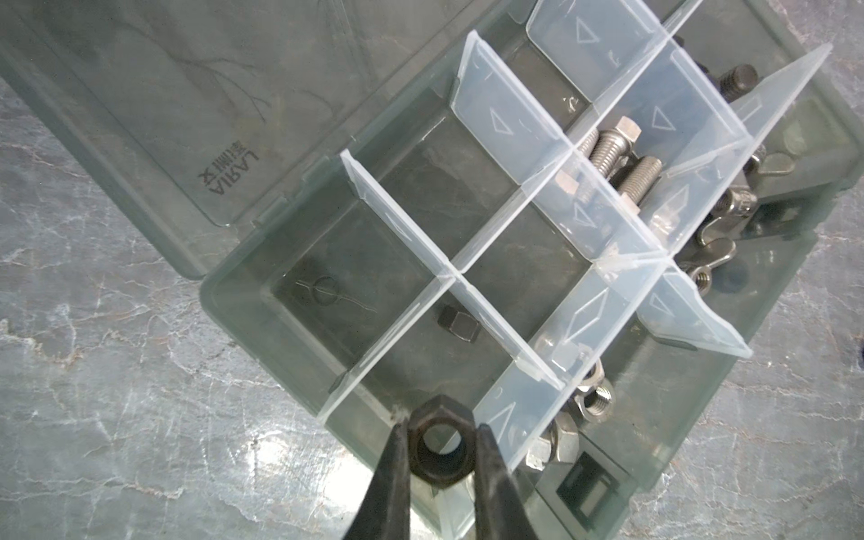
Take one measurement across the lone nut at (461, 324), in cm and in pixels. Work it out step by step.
True size: about 2.2 cm
Endpoints: (442, 310), (477, 335)
Apparent size = sqrt((477 - 442)^2 + (335 - 310)^2) = 43 px
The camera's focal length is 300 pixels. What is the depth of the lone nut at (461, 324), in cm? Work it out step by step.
Distance from the camera = focal length * true size / apparent size = 300 * 2.2 / 43 = 15.3 cm
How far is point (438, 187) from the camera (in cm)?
17.6
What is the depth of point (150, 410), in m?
0.150
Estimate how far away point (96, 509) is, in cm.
14.4
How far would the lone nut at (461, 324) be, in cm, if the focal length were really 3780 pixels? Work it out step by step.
Distance from the camera = focal length * true size / apparent size = 3780 * 2.2 / 43 = 193.4 cm
